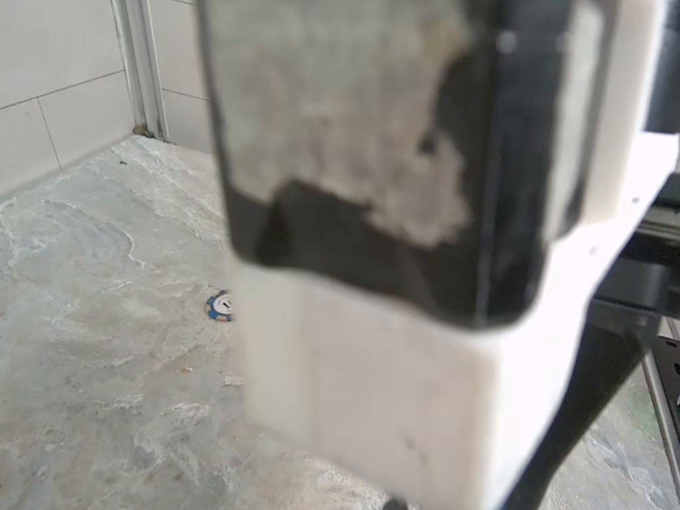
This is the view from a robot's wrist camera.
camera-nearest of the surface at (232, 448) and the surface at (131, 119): surface at (232, 448)
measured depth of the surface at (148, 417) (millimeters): 363
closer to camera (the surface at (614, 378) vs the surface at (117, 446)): surface at (614, 378)
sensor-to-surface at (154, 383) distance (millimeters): 386
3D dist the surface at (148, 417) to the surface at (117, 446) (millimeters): 26
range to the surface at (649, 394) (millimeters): 386
